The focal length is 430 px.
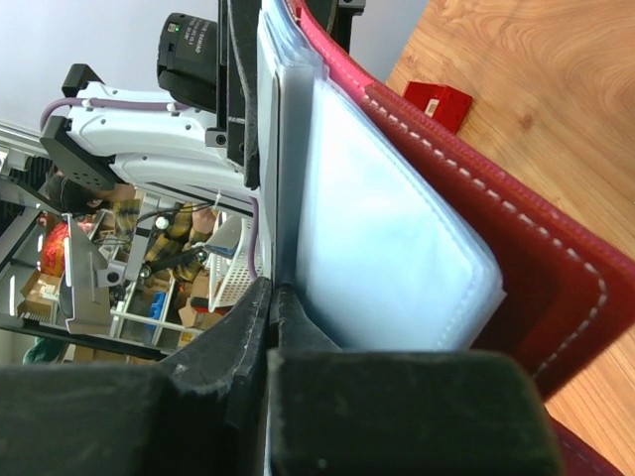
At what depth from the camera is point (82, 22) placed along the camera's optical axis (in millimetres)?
624

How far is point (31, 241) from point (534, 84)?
489.6 centimetres

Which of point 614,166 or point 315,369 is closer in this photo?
point 315,369

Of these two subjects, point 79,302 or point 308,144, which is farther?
point 79,302

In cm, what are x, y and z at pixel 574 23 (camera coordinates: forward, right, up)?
(33.7, 19.8, 16.6)

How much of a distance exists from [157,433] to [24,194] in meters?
0.866

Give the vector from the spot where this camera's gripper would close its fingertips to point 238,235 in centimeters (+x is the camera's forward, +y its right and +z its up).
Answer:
(75.7, -15.4, 2.3)

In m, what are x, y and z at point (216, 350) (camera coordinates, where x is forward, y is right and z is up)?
(0.082, -0.020, -0.022)

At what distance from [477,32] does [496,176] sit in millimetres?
455

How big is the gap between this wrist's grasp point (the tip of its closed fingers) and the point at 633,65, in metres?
0.284

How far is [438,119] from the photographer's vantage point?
1.429 feet

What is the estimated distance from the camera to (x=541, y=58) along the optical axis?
1.187ft

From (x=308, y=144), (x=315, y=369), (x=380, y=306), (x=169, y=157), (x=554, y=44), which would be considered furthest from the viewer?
(x=169, y=157)

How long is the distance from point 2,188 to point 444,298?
2.845 ft

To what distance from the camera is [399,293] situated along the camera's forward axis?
92mm

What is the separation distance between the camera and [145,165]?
45.8 centimetres

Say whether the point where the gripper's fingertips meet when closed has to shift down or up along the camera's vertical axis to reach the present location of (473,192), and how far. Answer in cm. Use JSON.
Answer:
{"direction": "up", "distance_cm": 2.6}

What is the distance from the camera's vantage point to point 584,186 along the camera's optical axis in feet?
0.945

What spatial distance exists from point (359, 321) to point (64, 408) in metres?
0.080

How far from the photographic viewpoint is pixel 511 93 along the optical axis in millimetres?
384

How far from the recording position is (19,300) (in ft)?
13.064

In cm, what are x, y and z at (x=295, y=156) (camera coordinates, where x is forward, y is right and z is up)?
(12.3, -0.7, 2.4)

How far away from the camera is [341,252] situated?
0.111 meters

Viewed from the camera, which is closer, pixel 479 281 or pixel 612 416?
pixel 479 281

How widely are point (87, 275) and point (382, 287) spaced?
2.600 ft

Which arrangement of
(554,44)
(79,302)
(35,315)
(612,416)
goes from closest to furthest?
(612,416) < (554,44) < (79,302) < (35,315)

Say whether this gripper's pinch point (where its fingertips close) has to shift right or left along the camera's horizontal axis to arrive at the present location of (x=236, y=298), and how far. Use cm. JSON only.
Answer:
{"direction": "left", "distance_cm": 17.3}
